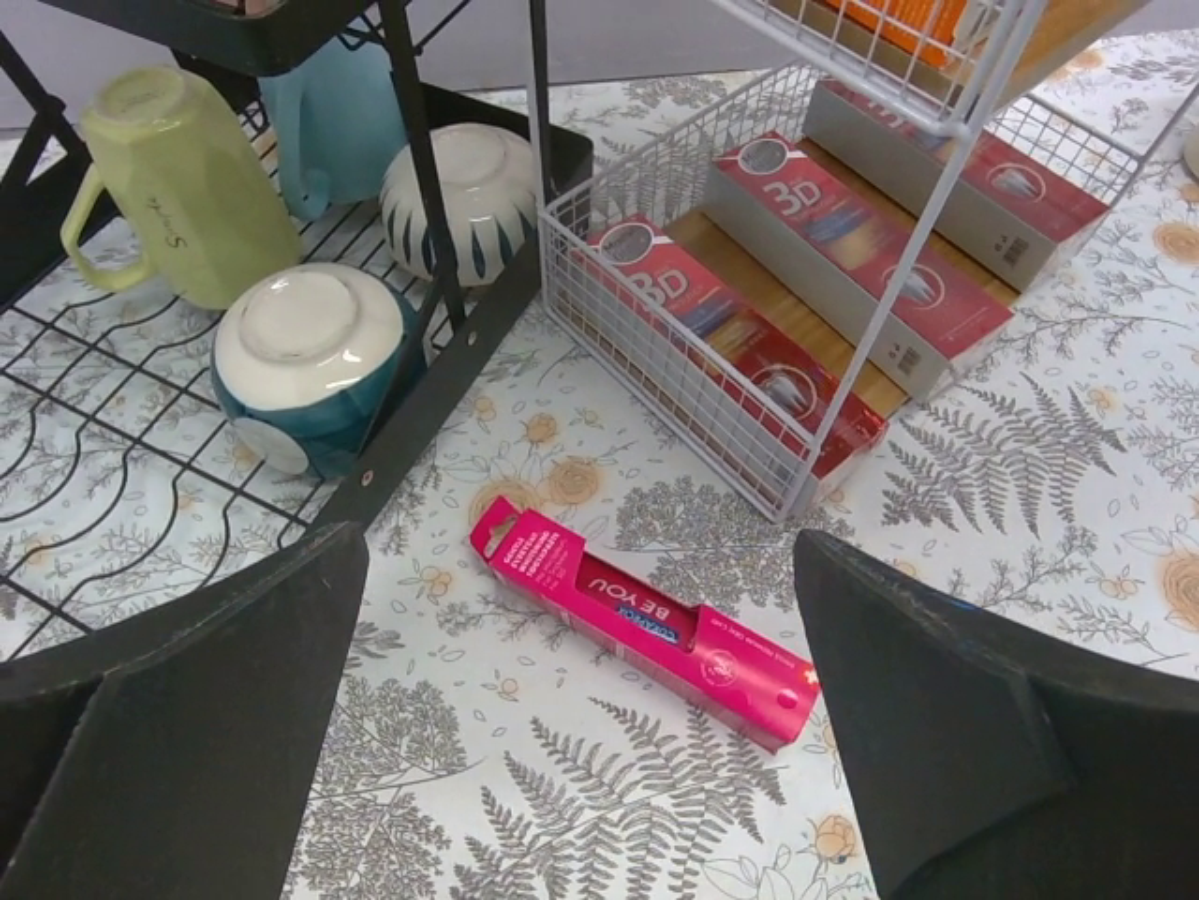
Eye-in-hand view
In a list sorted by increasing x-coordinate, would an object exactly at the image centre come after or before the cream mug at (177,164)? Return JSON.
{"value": "after"}
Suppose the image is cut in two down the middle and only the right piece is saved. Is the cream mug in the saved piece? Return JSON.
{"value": "no"}
